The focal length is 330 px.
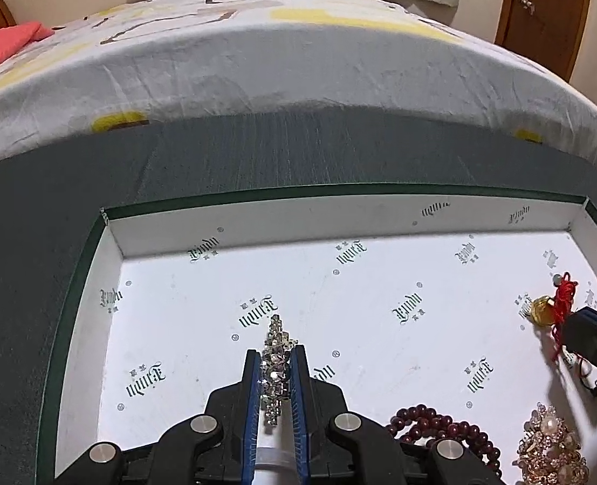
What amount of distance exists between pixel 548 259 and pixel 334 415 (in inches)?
7.75

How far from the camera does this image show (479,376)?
0.127 metres

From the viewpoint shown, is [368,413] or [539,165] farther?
[539,165]

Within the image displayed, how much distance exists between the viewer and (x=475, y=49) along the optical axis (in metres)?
0.341

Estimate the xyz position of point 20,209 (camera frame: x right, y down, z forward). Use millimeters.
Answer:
(-245, -37, 217)

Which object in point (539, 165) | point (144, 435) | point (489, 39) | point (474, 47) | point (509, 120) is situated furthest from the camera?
point (489, 39)

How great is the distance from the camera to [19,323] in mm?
138

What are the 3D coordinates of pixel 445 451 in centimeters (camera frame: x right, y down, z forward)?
(3.6, 4.8, 6.1)

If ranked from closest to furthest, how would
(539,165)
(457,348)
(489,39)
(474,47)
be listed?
(457,348)
(539,165)
(474,47)
(489,39)

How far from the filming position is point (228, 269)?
0.163m

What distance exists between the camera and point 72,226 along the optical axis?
19.8 cm

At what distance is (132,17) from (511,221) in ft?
3.025

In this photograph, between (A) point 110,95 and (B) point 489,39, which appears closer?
(A) point 110,95

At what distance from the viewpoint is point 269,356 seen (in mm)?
129

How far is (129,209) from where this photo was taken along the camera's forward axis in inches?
5.81

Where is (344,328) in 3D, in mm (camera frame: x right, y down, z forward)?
(21, 38, 143)

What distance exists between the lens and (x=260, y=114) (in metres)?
0.343

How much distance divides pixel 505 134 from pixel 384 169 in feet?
0.805

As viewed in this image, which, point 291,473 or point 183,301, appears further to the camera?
point 183,301

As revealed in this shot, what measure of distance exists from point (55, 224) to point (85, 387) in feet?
0.515

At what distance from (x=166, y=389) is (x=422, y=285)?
132 millimetres

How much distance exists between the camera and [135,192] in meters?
0.231

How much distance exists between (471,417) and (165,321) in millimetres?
146
